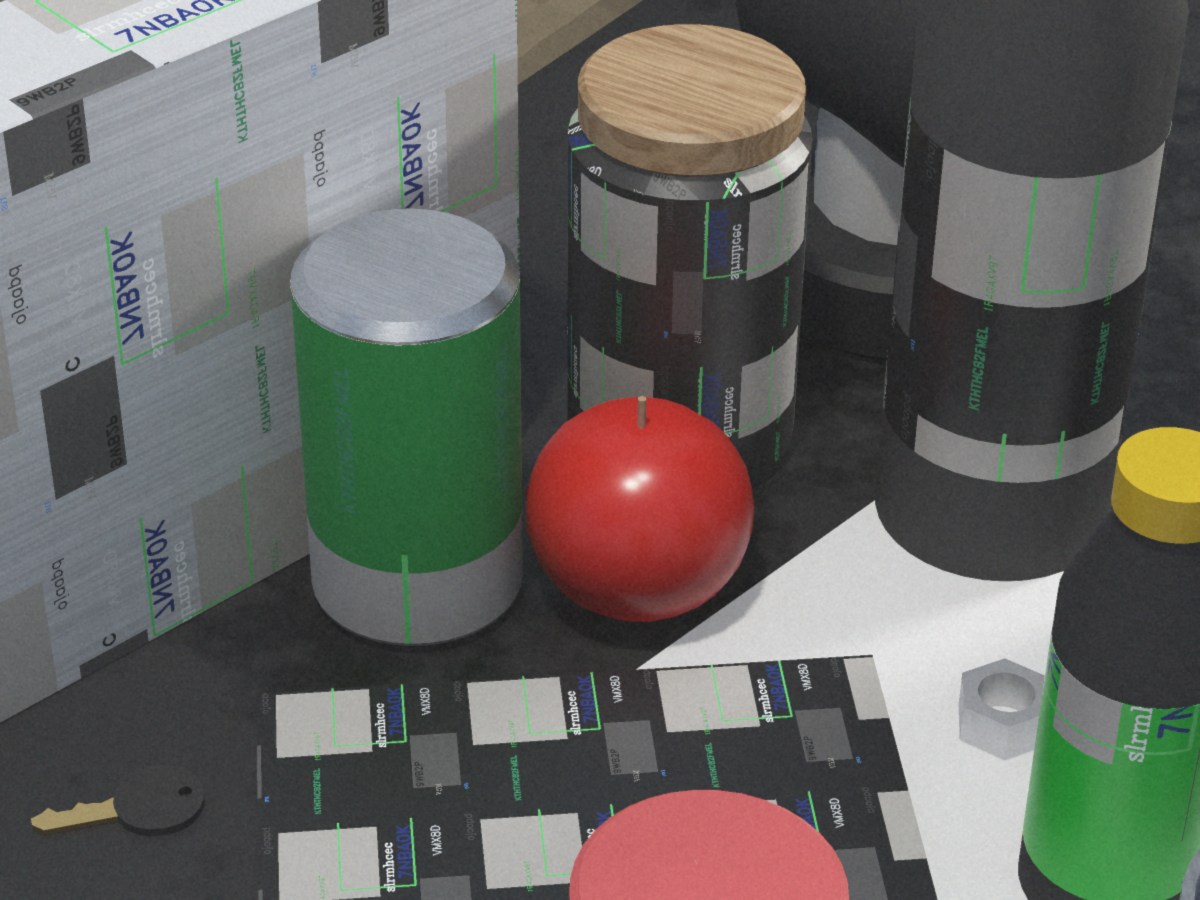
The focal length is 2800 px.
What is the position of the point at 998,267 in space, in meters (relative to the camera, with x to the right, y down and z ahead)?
(0.115, -0.053, 0.812)

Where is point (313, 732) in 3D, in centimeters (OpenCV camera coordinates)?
(-8.2, 8.1, 80.7)

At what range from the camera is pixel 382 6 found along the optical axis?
0.800 meters

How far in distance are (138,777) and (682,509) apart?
0.176m

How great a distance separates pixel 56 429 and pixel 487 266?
0.131 meters

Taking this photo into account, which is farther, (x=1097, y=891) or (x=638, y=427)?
(x=638, y=427)

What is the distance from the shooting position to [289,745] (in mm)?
802

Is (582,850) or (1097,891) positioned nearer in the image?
(582,850)

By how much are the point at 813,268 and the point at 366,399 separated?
0.735 feet

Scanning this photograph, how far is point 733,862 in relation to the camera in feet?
2.015

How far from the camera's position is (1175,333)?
0.992m

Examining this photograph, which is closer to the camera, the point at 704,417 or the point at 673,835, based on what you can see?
the point at 673,835

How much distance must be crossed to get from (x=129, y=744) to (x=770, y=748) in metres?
0.188

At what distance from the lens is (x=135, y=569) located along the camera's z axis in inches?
33.04

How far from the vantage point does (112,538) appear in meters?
0.826

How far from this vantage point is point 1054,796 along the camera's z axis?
74.6 centimetres

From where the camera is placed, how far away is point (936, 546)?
0.883 meters
